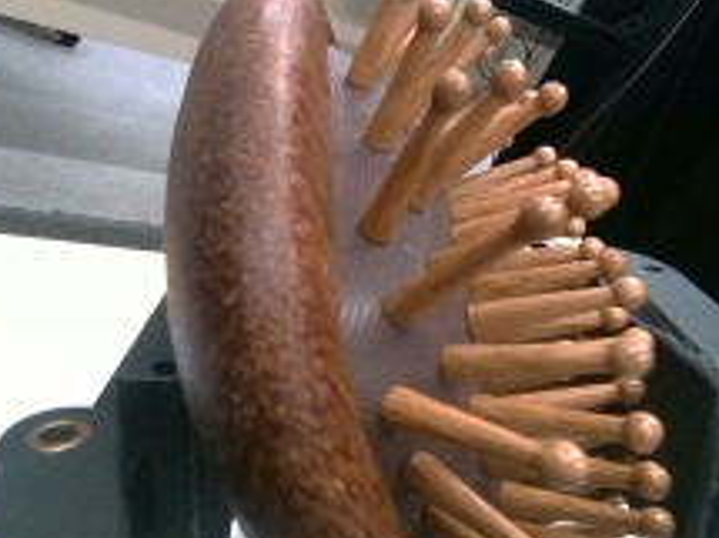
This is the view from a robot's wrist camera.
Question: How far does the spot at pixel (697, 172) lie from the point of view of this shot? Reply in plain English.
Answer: Measured from the camera, the spot at pixel (697, 172) is 141 cm away.

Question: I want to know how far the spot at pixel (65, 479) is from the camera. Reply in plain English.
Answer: In camera coordinates, the spot at pixel (65, 479) has a depth of 6 cm.

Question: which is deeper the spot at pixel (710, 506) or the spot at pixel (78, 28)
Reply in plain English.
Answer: In this photo, of the spot at pixel (710, 506) and the spot at pixel (78, 28), the more distant one is the spot at pixel (78, 28).

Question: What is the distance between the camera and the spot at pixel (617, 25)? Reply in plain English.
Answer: The spot at pixel (617, 25) lies at roughly 127 cm from the camera.

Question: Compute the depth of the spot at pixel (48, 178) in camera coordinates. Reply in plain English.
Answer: From where the picture was taken, the spot at pixel (48, 178) is about 142 cm away.

